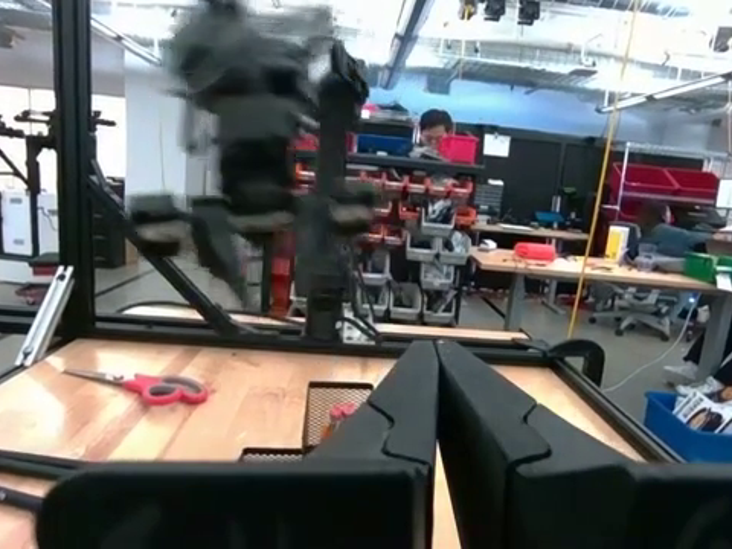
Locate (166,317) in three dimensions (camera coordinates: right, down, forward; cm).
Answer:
(-31.3, 6.9, 78.9)

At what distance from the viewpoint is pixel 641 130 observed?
4813 millimetres

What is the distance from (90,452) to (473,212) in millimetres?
2049

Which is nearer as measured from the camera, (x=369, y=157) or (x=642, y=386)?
(x=369, y=157)

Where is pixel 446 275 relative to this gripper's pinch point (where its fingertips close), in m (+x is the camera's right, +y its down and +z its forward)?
(0.364, -0.015, 2.201)

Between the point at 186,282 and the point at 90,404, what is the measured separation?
0.237 m

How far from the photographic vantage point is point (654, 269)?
2471 millimetres

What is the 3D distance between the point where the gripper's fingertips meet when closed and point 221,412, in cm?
48.8

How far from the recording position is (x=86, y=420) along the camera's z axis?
0.504m

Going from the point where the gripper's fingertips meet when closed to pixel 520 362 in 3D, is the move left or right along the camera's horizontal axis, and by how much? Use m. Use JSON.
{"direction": "right", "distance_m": 0.225}

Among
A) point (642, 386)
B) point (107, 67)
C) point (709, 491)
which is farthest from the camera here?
point (107, 67)

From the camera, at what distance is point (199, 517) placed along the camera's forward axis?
1.39 inches

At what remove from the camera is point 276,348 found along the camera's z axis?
2.419 feet

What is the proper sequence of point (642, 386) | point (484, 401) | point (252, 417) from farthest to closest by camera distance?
point (642, 386) > point (252, 417) > point (484, 401)

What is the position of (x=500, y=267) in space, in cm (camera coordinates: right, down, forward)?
(61.9, -3.1, 223.7)

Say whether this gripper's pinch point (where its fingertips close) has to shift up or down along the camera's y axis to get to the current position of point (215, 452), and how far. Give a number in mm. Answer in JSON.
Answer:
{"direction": "down", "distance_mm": 149}

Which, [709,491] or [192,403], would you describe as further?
[192,403]

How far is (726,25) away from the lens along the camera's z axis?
3.789 metres

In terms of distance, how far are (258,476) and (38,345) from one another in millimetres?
728

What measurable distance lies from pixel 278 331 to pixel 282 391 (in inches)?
6.41

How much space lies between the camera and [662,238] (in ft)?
8.762

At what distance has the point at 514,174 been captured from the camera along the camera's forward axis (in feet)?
15.251

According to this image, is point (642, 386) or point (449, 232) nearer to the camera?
point (449, 232)

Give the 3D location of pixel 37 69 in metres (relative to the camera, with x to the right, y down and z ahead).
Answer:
(-2.932, -1.833, 4.477)

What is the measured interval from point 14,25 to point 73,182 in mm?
5048

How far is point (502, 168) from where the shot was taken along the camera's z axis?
15.280 feet

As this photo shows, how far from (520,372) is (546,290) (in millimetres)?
3706
